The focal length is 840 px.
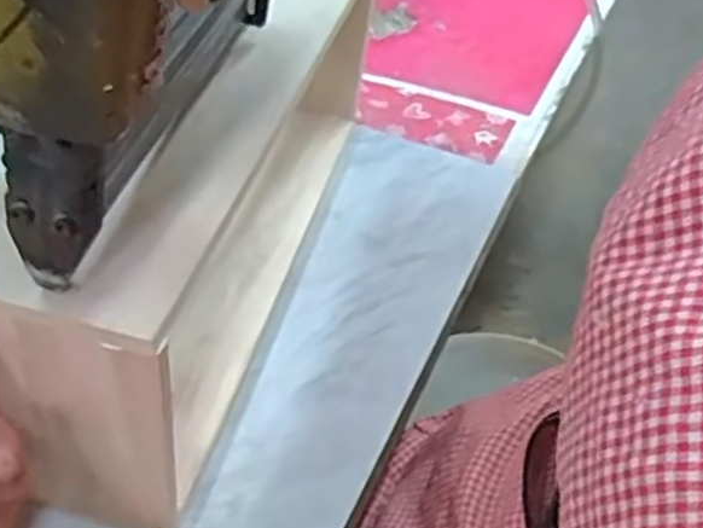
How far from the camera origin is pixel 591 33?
2.436 ft

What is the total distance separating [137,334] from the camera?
25.5 cm

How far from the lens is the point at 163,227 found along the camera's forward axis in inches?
11.51

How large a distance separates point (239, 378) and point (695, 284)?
25.4 cm

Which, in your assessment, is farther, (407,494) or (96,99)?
(407,494)

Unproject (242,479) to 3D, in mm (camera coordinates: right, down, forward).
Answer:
(-48, 95, 363)

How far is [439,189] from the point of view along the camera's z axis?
0.543 meters

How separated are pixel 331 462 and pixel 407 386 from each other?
6.0cm

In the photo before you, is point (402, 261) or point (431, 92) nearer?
point (402, 261)

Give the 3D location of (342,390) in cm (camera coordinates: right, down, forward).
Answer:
(-0.5, 6.2, 40.6)

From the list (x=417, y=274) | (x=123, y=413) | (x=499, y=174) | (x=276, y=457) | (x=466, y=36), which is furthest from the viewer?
(x=466, y=36)

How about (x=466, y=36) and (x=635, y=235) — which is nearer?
(x=635, y=235)

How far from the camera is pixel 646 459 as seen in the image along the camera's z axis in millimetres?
171

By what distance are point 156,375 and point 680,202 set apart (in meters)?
0.159

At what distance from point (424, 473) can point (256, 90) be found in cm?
20.9

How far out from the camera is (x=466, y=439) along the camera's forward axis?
1.335 feet

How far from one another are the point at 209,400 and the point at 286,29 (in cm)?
18.1

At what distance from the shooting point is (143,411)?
27.7 centimetres

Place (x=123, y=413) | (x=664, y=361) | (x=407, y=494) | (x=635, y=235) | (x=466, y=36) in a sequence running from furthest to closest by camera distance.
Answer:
(x=466, y=36), (x=407, y=494), (x=123, y=413), (x=635, y=235), (x=664, y=361)

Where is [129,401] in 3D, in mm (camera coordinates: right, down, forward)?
(-75, 47, 275)

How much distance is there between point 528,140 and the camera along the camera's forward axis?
0.603m

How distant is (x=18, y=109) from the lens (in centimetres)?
20.0

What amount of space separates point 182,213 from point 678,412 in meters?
0.187
